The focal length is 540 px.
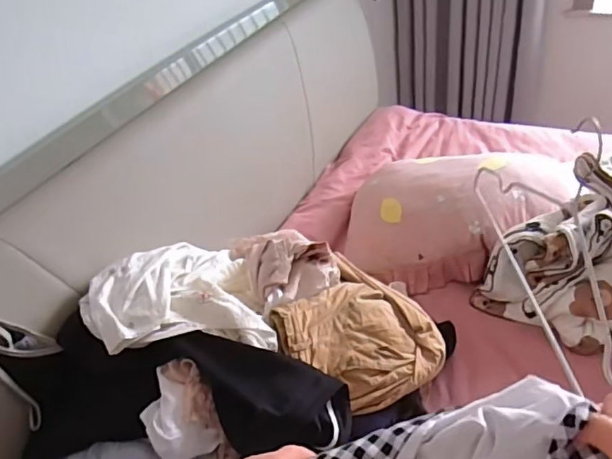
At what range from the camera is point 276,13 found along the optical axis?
1.444 meters

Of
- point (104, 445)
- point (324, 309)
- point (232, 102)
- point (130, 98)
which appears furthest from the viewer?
point (232, 102)

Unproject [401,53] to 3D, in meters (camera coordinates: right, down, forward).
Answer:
(0.471, -0.858, 2.678)

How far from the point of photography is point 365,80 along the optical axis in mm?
1872

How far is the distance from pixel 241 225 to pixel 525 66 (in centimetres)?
169.8

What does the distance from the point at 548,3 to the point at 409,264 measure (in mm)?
1652

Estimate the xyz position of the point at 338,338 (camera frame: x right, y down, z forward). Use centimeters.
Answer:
(5.5, 18.5, 90.5)

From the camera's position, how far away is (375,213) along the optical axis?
1394 mm

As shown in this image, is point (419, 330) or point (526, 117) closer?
point (419, 330)

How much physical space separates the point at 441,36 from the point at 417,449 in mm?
2429

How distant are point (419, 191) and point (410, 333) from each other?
476 millimetres

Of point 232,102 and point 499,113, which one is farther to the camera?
point 499,113

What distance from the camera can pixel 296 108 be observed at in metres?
1.551

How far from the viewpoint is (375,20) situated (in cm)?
262.5

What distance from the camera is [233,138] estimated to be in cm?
140.9

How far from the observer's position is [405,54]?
2.672 metres

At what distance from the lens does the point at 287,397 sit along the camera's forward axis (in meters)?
0.773

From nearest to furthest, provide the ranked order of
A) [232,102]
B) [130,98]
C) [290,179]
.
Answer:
[130,98]
[232,102]
[290,179]

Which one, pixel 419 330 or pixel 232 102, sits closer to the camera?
pixel 419 330

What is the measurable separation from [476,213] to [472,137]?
2.175 feet

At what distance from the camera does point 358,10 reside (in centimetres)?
181.1

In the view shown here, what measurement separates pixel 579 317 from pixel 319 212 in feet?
2.324

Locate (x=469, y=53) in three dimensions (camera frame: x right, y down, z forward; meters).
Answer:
(0.764, -0.816, 2.540)
